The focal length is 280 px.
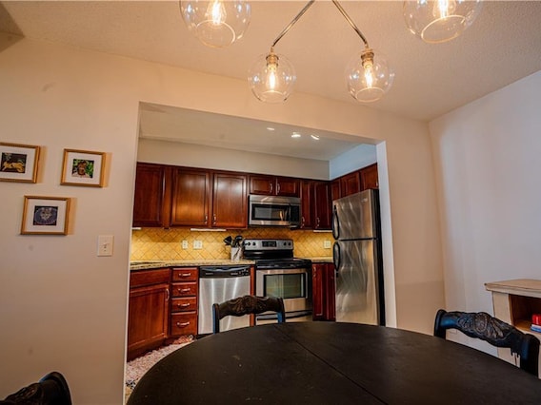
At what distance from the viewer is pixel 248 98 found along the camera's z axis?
7.68 feet

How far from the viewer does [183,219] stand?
12.1 feet

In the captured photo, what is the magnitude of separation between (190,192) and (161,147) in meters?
0.72

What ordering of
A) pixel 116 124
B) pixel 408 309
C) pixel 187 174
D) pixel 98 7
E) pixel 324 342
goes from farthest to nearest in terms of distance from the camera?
pixel 187 174
pixel 408 309
pixel 116 124
pixel 98 7
pixel 324 342

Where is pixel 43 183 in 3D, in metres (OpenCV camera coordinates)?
(-1.39, -0.12, 1.81)

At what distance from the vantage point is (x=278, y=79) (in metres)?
1.44

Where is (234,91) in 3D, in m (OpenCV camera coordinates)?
(-0.28, -0.90, 2.31)

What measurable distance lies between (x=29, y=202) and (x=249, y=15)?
1677mm

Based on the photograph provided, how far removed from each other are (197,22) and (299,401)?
51.1 inches

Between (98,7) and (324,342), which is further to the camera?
(98,7)

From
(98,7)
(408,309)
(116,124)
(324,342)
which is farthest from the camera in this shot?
(408,309)

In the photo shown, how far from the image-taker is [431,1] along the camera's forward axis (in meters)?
1.03

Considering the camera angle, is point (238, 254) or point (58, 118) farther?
point (238, 254)

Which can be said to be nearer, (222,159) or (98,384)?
(98,384)

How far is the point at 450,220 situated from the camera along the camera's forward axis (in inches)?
110

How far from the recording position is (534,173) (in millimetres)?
2139

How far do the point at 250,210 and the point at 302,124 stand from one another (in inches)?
72.3

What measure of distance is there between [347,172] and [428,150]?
1388mm

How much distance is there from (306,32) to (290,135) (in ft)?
6.24

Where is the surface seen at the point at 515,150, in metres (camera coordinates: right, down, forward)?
(2.02, -0.43, 2.27)

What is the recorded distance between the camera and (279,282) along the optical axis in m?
3.75

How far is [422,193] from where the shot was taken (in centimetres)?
290

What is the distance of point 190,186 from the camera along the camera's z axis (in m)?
3.79
